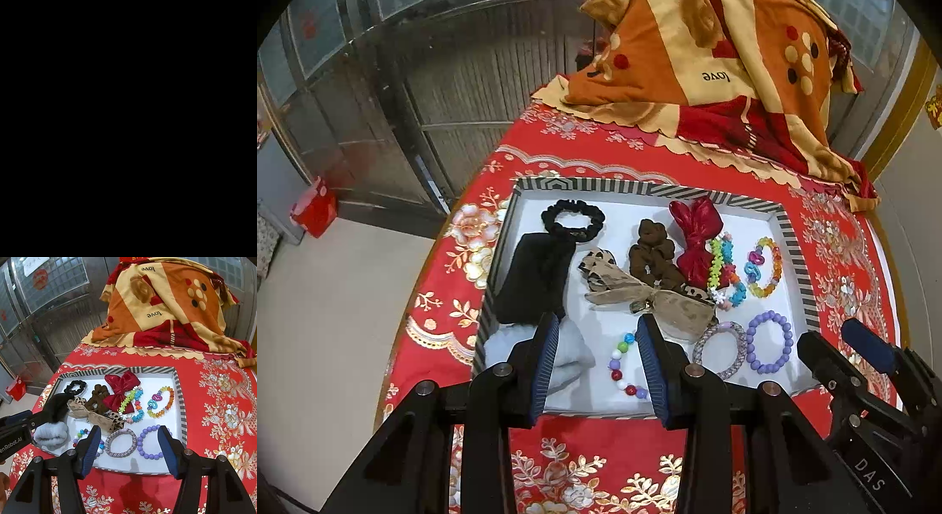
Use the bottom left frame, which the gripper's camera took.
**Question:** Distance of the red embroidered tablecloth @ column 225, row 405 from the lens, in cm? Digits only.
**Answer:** 22.5

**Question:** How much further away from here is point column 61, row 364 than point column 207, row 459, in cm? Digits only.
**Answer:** 105.2

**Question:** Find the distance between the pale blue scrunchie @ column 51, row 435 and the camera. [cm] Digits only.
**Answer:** 21.0

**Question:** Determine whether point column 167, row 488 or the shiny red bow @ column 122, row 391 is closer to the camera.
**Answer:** point column 167, row 488

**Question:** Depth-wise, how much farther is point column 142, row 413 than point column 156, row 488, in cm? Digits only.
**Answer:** 9.1

